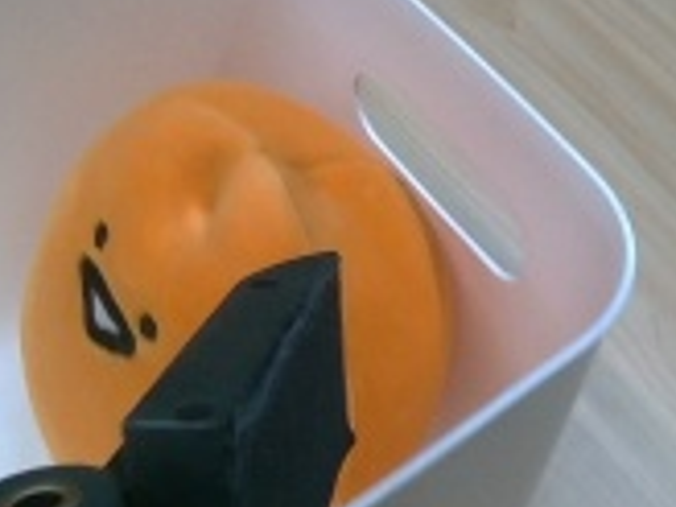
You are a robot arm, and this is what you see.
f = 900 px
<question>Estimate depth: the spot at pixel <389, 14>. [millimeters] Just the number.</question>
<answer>249</answer>
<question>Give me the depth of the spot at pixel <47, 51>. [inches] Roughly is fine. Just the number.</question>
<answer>11</answer>
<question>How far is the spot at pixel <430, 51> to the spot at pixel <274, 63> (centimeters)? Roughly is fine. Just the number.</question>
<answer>7</answer>
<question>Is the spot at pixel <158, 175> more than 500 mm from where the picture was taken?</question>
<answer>No.</answer>
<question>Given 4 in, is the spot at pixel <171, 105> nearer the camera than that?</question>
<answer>No.</answer>
